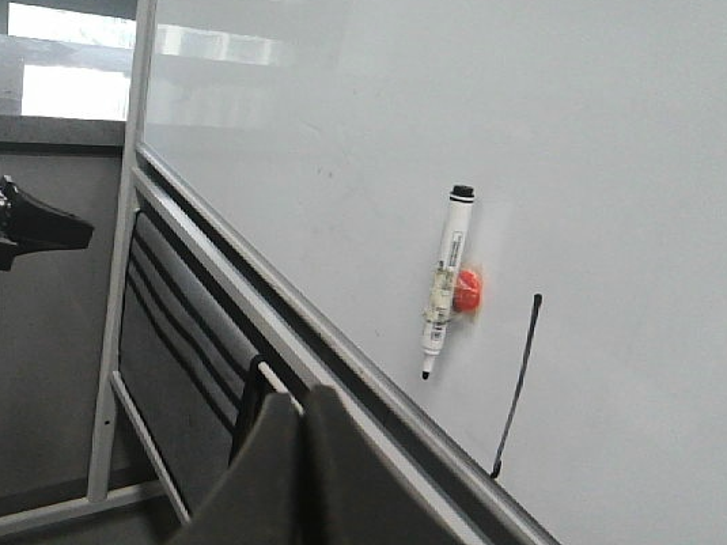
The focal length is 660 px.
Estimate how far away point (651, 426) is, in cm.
34.4
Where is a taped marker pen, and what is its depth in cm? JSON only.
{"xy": [439, 307], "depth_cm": 45.7}
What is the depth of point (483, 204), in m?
0.431
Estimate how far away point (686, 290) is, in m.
0.326
